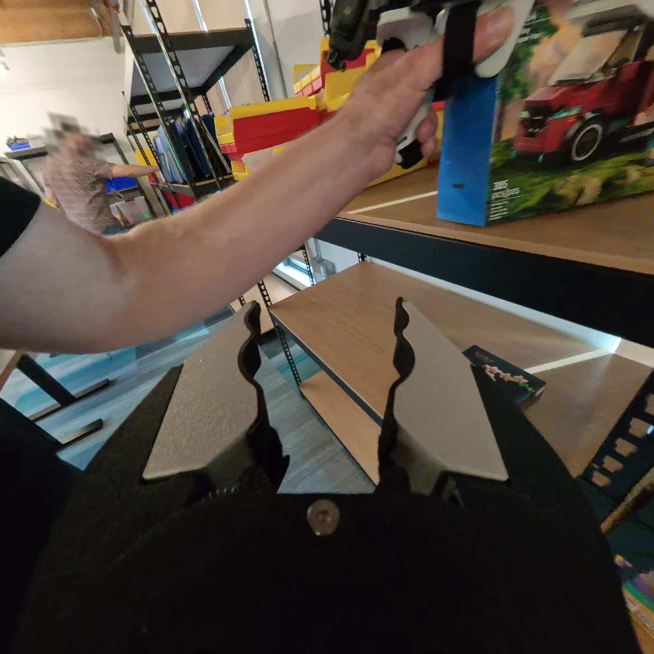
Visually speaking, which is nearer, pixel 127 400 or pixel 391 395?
pixel 391 395

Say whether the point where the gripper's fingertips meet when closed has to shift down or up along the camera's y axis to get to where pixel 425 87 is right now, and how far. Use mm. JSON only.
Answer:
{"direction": "up", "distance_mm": 186}

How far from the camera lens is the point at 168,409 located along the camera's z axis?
0.074 m

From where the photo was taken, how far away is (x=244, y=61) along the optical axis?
1671 millimetres

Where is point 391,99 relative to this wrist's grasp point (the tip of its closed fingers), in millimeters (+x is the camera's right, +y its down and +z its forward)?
(54, -177, 80)

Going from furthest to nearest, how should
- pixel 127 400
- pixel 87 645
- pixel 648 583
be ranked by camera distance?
pixel 127 400 > pixel 648 583 > pixel 87 645

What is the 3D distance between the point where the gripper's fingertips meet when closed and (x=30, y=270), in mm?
222

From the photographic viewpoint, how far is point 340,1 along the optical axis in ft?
0.750

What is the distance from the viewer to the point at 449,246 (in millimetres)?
312

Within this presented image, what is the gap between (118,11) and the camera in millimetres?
3024

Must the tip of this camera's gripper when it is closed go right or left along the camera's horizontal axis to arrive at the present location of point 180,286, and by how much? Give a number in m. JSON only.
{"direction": "left", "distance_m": 0.138}

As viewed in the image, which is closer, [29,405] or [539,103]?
[539,103]

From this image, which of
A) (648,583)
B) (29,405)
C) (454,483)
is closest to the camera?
(454,483)

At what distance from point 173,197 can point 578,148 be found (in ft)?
12.248

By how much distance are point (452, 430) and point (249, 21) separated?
211.3 cm

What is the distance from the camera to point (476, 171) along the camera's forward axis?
0.886 feet

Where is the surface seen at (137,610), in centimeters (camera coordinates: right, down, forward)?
(-2.7, 4.0, 3.9)

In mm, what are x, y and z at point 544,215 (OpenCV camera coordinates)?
(228, -117, 288)

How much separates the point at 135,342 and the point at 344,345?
0.768 m

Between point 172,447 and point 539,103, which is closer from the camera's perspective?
point 172,447

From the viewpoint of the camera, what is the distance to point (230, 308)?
9.265 feet

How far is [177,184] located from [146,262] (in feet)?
7.156

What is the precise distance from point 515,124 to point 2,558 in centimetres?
50.5

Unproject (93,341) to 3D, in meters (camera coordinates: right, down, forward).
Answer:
(-0.207, 0.013, 0.243)

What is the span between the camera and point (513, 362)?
2.574ft

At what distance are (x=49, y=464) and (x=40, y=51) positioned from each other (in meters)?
5.935

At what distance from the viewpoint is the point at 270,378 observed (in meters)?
1.904
